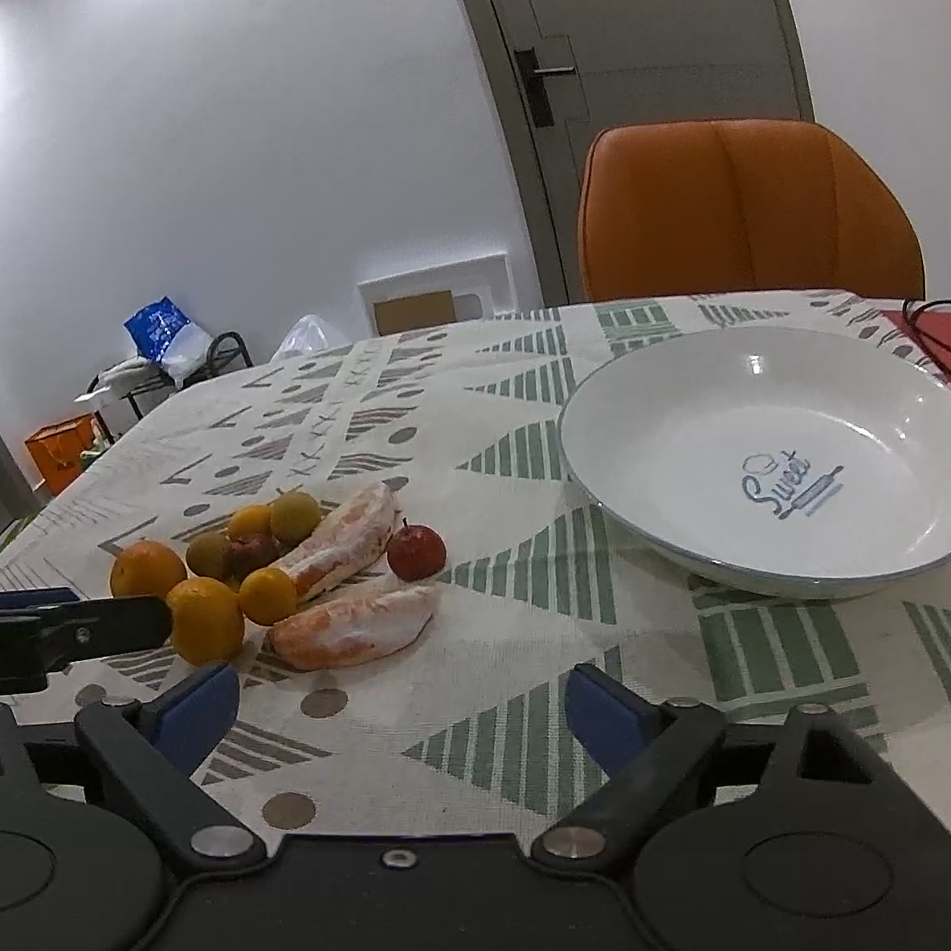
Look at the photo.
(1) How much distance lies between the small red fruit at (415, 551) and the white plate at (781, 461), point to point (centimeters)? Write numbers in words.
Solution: Eighteen centimetres.
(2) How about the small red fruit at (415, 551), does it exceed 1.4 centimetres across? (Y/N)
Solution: Y.
